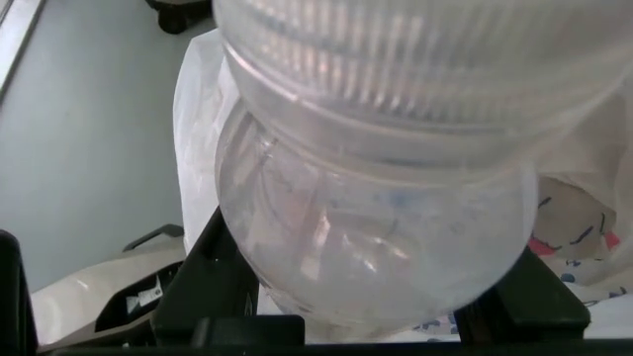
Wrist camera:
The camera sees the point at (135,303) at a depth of 71.8 cm.
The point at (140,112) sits 118.2 cm from the camera.
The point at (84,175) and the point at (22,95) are 69.7 cm apart.
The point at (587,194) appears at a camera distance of 25.7 cm.
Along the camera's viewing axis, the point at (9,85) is 144.7 cm out.
